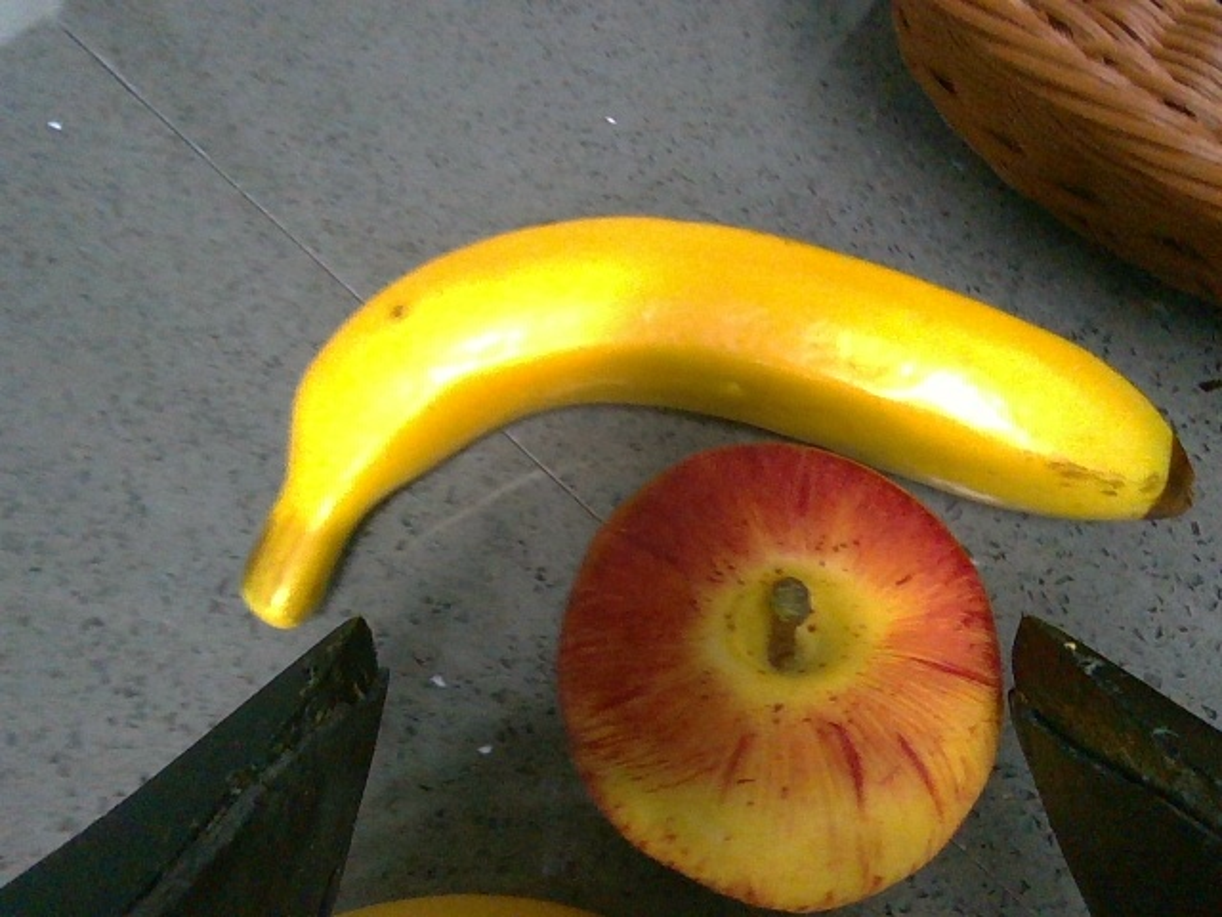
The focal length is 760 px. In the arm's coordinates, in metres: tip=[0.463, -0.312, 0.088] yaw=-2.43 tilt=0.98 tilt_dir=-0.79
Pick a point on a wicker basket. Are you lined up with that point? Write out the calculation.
Wicker basket: at (1089, 100)
Spot straight below the gripper: (677, 636)
Gap right in the picture: about 0.075 m
Gap up in the picture: about 0.093 m
Picture right, in the arm's axes = (cos(yaw), sin(yaw)) = (cos(-2.43), sin(-2.43)) = (-0.757, -0.653)
Picture up, in the arm's axes = (-sin(yaw), cos(yaw)) = (0.653, -0.757)
Move = gap right * picture right + gap up * picture up = 0.075 * (-0.757, -0.653) + 0.093 * (0.653, -0.757) = (0.004, -0.119) m
Goal = tip + move = (0.463, -0.312) + (0.004, -0.119) = (0.467, -0.431) m
Distance to move = sqrt(0.004^2 + (-0.119)^2) = 0.119 m
Lined up (within 0.02 m)? 0.119 >= 0.02, so no
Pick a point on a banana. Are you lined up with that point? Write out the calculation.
Banana: at (846, 354)
Spot straight below the gripper: (677, 636)
Gap right in the picture: about 0.034 m
Gap up in the picture: about 0.059 m
Picture right, in the arm's axes = (cos(yaw), sin(yaw)) = (cos(-2.43), sin(-2.43)) = (-0.757, -0.653)
Picture up, in the arm's axes = (-sin(yaw), cos(yaw)) = (0.653, -0.757)
Move = gap right * picture right + gap up * picture up = 0.034 * (-0.757, -0.653) + 0.059 * (0.653, -0.757) = (0.013, -0.067) m
Goal = tip + move = (0.463, -0.312) + (0.013, -0.067) = (0.476, -0.379) m
Distance to move = sqrt(0.013^2 + (-0.067)^2) = 0.068 m
Lined up (within 0.02 m)? 0.068 >= 0.02, so no
